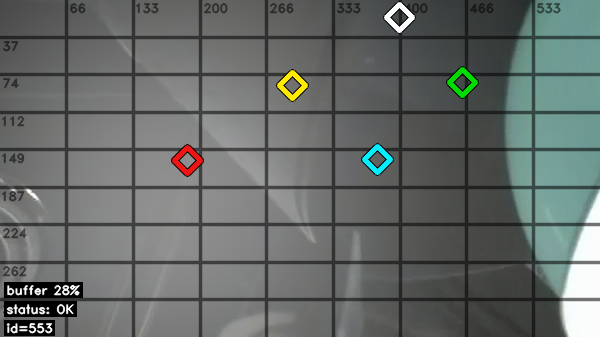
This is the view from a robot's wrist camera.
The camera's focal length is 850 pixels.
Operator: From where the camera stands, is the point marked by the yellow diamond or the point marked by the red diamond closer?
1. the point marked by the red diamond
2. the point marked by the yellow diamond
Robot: 2
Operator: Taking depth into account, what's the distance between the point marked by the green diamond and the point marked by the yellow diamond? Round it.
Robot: 5 cm.
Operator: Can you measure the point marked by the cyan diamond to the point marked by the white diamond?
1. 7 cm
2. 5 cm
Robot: 2
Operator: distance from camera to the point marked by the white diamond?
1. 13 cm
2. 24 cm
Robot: 2
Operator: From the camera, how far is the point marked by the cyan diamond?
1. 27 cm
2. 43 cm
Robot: 1
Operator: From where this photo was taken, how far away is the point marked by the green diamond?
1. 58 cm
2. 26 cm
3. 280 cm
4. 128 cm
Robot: 2
